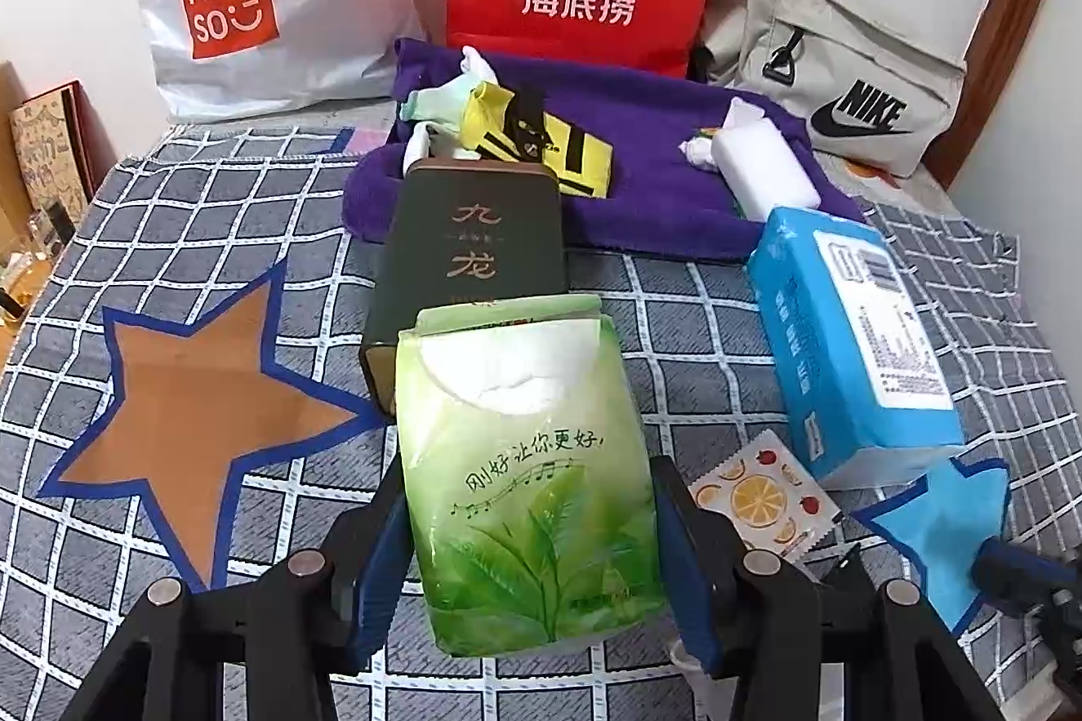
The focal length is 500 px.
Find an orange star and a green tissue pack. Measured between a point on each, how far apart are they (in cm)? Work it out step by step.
Orange star: at (202, 407), depth ≈ 20.8 cm
Green tissue pack: at (529, 495), depth ≈ 10.2 cm
Gap in the image plane ≈ 16.2 cm
Depth gap = 20.8 - 10.2 = 10.6 cm
Total distance = sqrt(gap in the image plane^2 + depth gap^2) = sqrt(16.2^2 + 10.6^2) = 19.4 cm
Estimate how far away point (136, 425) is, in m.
0.194
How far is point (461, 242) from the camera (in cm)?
20.7
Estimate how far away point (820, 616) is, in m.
0.061
